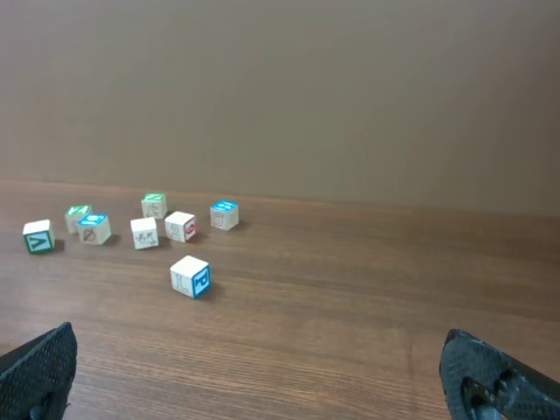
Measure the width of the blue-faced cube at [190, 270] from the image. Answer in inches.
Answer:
about 1.6 in
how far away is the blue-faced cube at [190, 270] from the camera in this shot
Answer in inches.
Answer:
about 15.7 in
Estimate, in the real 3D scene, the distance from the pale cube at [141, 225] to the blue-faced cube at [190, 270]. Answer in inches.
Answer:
about 5.1 in
